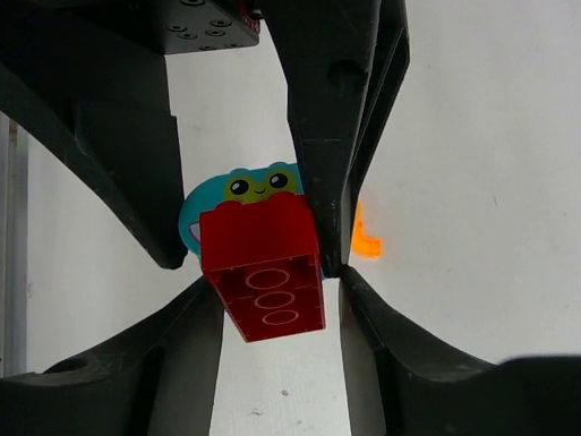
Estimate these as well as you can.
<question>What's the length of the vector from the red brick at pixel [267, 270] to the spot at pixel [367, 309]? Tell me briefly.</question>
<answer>Close to 3.3 cm.</answer>
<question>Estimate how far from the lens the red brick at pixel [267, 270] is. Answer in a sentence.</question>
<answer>I'd estimate 12.6 cm.</answer>
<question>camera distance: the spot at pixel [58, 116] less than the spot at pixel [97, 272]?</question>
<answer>Yes</answer>
